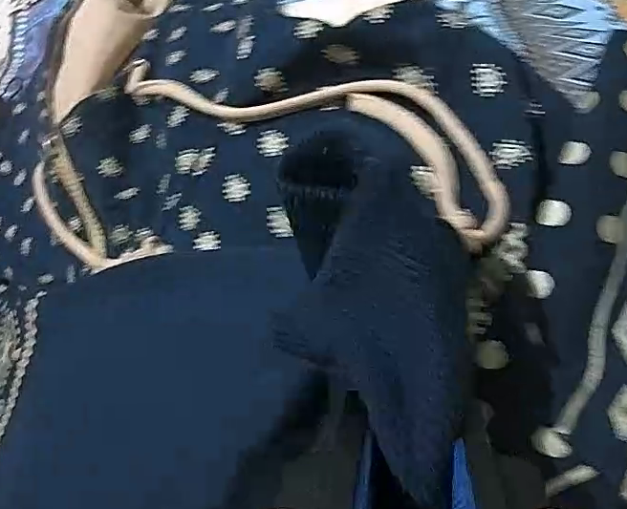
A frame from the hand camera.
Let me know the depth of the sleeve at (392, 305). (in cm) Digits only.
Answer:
12
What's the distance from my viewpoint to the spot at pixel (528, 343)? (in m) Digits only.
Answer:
0.15
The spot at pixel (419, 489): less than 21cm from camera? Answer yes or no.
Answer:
Yes.
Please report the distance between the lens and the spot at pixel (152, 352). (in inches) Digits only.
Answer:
8
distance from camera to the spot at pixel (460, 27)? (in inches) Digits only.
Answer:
8
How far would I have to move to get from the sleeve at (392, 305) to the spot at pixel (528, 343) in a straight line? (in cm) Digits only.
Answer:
5
